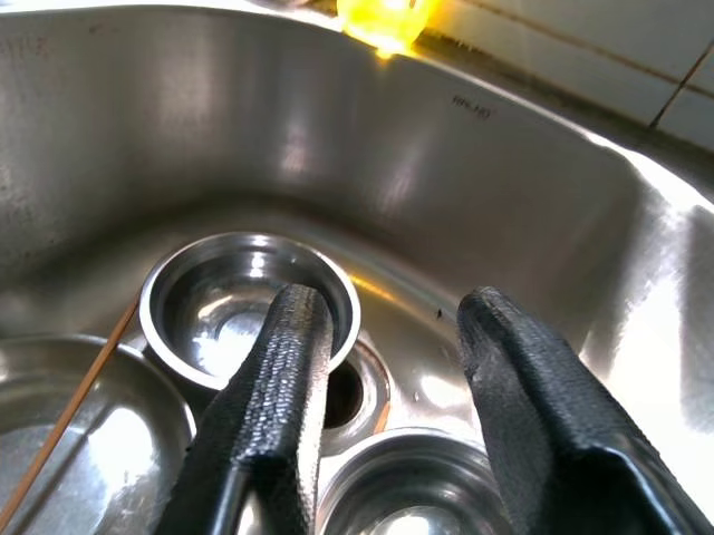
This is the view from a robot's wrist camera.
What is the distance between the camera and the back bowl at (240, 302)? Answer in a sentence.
From where the picture was taken, the back bowl at (240, 302) is about 38.2 centimeters away.
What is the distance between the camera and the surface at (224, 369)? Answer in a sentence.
From where the picture was taken, the surface at (224, 369) is about 34.3 centimeters away.
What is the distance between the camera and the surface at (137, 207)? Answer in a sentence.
From where the picture was taken, the surface at (137, 207) is about 36.8 centimeters away.
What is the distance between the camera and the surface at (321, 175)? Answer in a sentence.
From where the picture was taken, the surface at (321, 175) is about 40.4 centimeters away.
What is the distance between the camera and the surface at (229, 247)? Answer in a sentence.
From where the picture was taken, the surface at (229, 247) is about 38.8 centimeters away.
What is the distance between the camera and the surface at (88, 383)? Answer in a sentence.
From where the picture was taken, the surface at (88, 383) is about 28.8 centimeters away.
